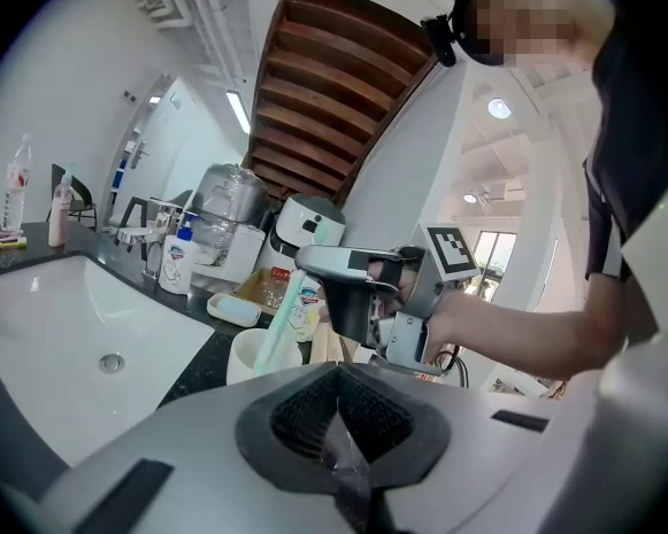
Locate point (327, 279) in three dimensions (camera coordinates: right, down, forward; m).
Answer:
(-0.008, 0.014, 0.194)

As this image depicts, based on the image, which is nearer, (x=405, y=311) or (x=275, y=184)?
(x=405, y=311)

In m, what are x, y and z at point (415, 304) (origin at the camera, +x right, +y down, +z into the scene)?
(0.071, 0.033, 0.141)

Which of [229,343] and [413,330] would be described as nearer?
[413,330]

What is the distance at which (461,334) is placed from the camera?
150 mm

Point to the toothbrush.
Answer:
[279,319]

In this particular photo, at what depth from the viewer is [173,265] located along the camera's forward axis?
10.58 inches

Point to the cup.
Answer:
(248,360)

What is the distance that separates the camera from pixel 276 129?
159.8 centimetres

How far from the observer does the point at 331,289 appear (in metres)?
0.198

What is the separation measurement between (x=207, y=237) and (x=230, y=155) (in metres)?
3.544

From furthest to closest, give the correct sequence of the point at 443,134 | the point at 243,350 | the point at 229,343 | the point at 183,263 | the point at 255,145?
1. the point at 255,145
2. the point at 443,134
3. the point at 183,263
4. the point at 229,343
5. the point at 243,350

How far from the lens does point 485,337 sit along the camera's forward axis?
14.0cm

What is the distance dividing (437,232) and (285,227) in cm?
119.2

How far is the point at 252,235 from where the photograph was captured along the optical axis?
0.937 meters

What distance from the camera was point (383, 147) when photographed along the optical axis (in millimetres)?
1644

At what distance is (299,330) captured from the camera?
1.103 feet

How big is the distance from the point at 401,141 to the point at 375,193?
1.617 feet

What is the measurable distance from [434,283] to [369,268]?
0.197ft
